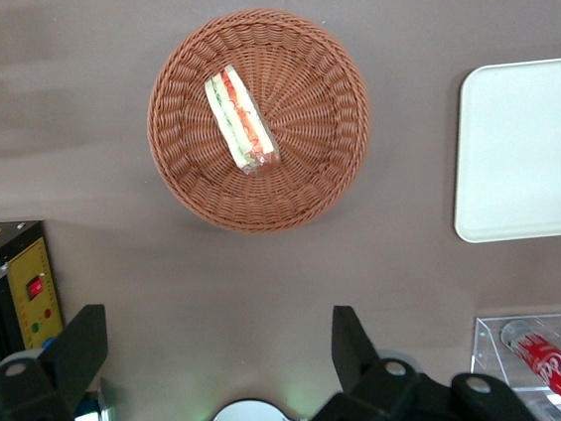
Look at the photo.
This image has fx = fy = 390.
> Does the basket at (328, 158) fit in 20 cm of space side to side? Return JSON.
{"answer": false}
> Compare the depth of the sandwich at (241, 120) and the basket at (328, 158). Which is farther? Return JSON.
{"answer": "basket"}
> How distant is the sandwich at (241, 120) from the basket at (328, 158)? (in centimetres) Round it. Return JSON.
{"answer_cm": 16}
